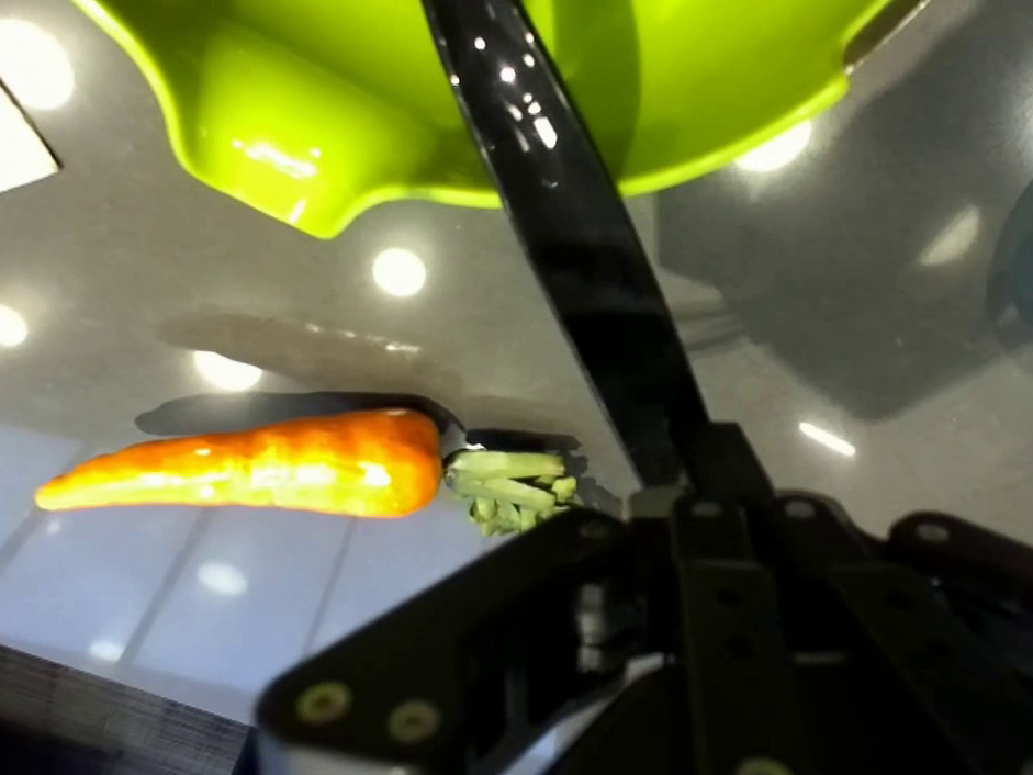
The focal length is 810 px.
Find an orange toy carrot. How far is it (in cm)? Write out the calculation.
Location: (348, 464)
Endpoints: (81, 463), (440, 463)
Span in pixels = 440 − 81 = 359 px
True span ≈ 12.4 cm
Depth = focal length × true span / span in pixels = 810 × 12.4 / 359 = 28.0 cm
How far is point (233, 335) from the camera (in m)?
0.302
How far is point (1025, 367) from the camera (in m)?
0.283
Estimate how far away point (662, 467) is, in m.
0.167
